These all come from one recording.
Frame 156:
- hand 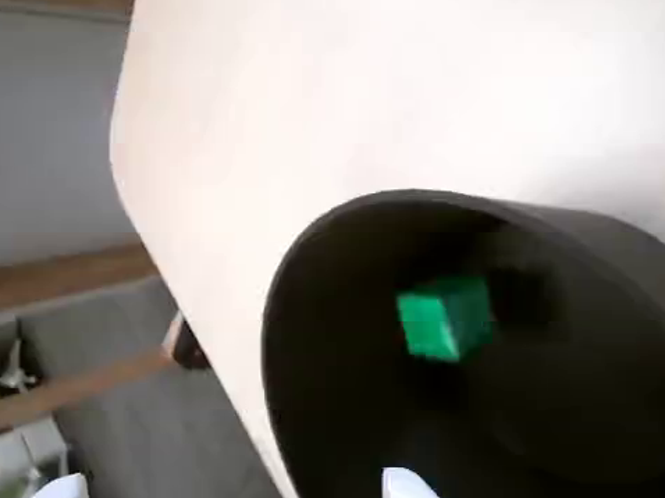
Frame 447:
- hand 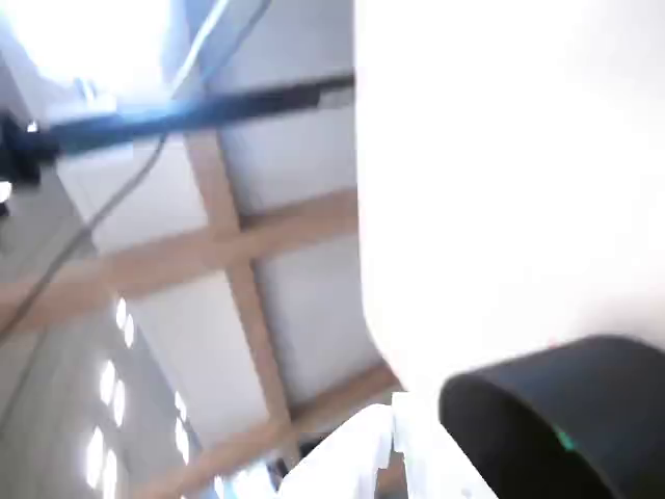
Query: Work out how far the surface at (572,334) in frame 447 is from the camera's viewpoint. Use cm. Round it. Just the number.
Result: 21
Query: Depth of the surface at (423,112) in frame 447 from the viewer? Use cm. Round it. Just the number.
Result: 27
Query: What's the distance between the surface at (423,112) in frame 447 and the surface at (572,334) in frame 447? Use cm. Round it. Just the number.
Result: 18
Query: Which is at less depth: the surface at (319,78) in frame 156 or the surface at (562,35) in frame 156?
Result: surface at (562,35) in frame 156
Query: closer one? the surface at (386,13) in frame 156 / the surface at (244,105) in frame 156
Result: surface at (386,13) in frame 156
